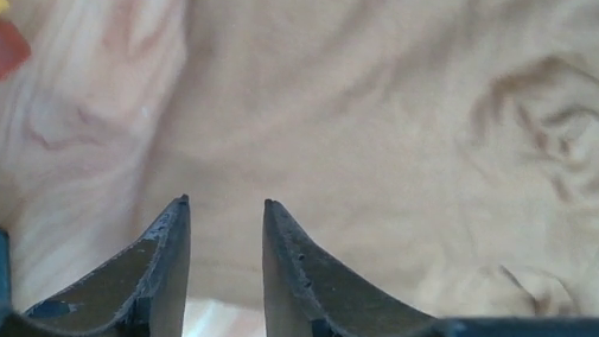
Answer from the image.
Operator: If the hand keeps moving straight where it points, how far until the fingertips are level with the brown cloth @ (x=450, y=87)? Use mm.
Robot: approx. 54 mm
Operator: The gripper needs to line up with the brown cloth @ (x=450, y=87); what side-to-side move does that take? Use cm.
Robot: right: 8.1 cm
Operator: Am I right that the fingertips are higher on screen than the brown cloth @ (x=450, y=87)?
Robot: no
